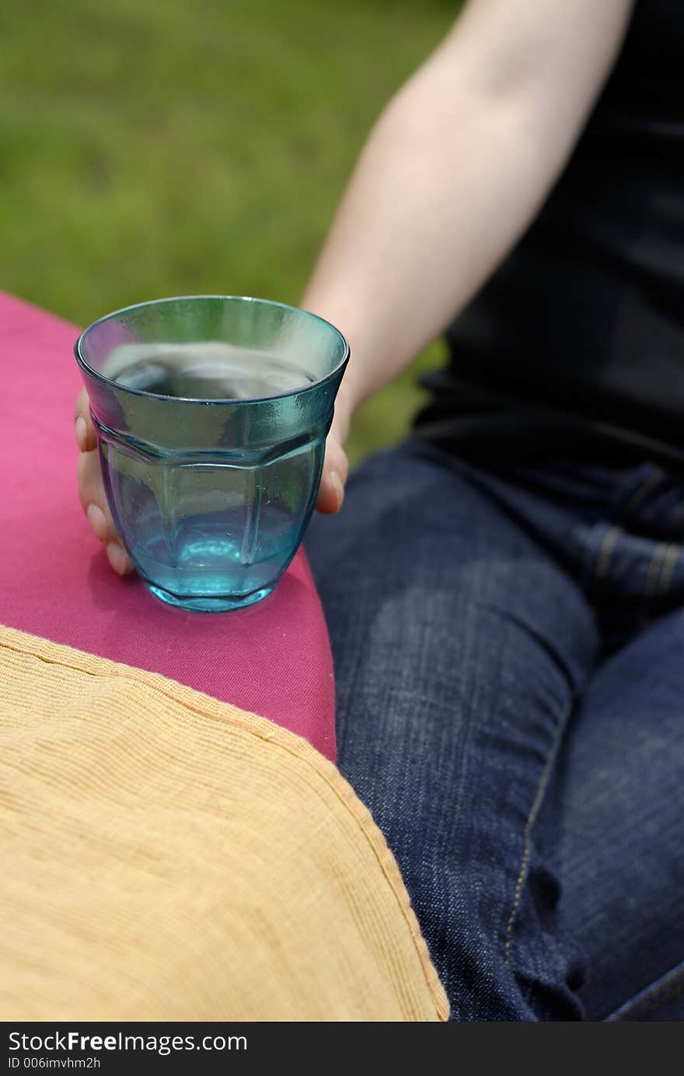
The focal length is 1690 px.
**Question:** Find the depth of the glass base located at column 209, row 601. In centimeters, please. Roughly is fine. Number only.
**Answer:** 57

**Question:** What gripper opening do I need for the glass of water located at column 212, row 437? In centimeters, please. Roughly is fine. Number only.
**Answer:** 8

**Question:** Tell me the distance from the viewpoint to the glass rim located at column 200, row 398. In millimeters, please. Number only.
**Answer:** 551

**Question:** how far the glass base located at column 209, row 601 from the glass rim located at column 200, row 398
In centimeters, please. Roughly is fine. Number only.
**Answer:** 7

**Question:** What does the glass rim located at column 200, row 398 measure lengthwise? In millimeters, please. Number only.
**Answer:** 88

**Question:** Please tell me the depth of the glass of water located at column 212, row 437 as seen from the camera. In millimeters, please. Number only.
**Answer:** 532

